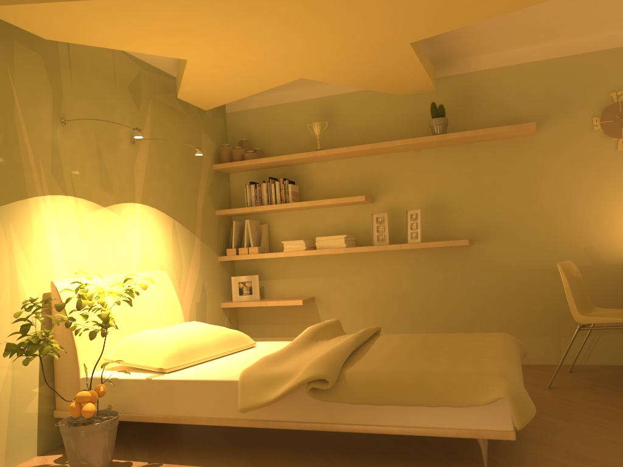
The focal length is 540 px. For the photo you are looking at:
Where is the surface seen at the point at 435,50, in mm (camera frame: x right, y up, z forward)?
(927, 1367, 4022)

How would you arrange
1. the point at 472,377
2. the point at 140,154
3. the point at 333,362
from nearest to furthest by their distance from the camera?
the point at 472,377 → the point at 333,362 → the point at 140,154

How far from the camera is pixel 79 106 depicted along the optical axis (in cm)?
323

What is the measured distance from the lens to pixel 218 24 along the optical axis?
2.78 m

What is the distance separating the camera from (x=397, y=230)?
444 cm

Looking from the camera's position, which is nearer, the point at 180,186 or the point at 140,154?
the point at 140,154

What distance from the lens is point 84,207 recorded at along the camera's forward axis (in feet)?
10.5

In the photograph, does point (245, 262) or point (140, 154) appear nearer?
point (140, 154)

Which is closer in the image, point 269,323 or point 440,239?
point 440,239

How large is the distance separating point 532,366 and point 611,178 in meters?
1.50

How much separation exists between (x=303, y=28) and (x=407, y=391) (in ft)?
6.35

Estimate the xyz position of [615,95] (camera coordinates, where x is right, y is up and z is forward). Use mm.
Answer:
(2210, 1002, 3923)

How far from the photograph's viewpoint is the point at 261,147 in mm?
4867

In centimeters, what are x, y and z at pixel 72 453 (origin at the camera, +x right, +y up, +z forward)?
(-106, -97, 238)

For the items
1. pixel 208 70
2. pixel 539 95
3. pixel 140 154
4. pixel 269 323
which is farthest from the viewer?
pixel 269 323

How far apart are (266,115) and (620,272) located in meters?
3.11

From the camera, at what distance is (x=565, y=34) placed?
3.89m

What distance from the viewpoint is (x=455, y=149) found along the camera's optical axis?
4.30 meters

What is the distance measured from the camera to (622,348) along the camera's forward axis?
389 centimetres

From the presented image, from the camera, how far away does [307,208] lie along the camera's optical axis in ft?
15.0

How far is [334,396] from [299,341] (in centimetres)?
72

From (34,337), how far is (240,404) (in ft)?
2.95

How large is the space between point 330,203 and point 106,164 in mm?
1723
